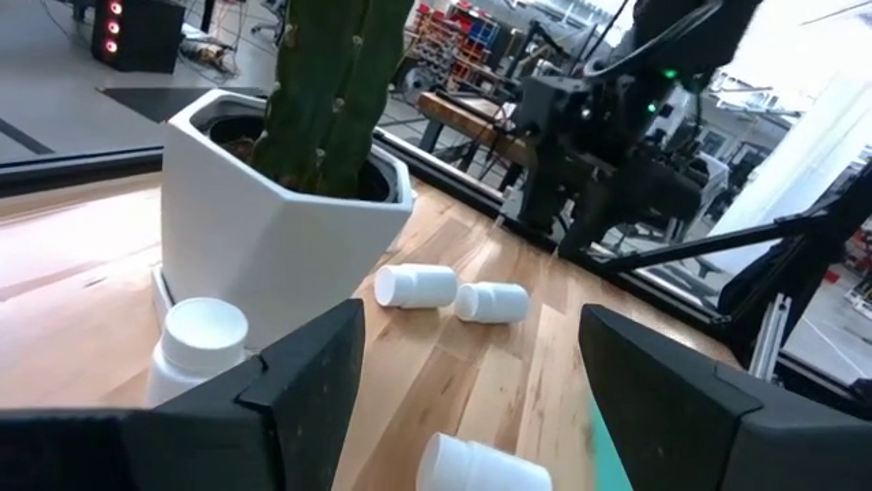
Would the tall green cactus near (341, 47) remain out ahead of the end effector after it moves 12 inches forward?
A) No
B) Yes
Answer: A
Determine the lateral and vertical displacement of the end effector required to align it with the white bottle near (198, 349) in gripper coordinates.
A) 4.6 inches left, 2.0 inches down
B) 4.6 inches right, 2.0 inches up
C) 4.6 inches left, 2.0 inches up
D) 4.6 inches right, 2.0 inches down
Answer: A
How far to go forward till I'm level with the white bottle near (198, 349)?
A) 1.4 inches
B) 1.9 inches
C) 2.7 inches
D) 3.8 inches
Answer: C
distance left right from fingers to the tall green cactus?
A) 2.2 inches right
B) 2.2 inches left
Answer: B
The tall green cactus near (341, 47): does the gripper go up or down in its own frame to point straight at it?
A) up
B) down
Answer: A
